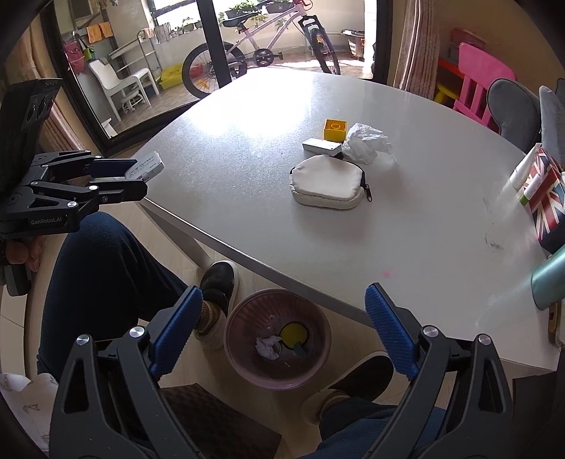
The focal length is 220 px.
- farther one between the crumpled paper and the crumpled tissue: crumpled tissue
- the yellow brick depth (cm): 27.5
- the pink bin camera depth (cm): 38.9
- the yellow disc distance from viewpoint (cm): 54.3
- the white zip pouch breadth (cm): 8.9
